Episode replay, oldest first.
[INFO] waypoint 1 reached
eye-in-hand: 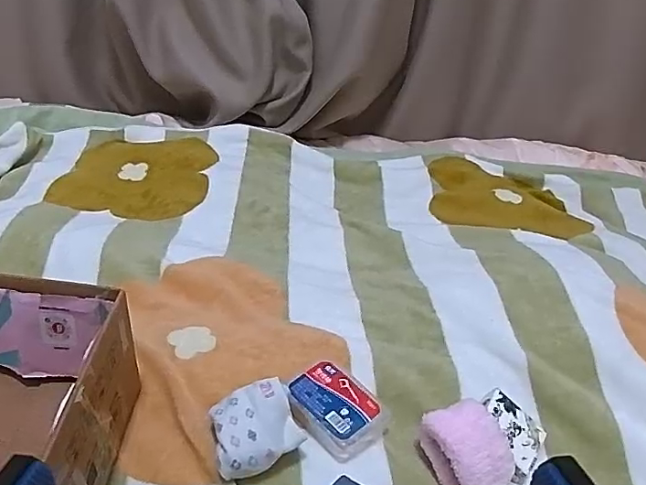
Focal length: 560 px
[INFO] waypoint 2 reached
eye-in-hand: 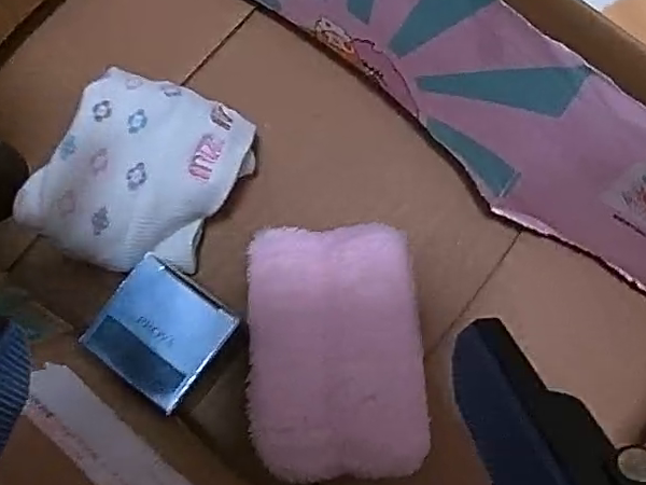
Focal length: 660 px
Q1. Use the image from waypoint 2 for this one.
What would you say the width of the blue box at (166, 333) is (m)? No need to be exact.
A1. Around 0.04 m, I'd say.

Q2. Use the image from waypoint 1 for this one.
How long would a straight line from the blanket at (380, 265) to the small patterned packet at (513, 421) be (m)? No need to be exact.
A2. Approximately 0.25 m.

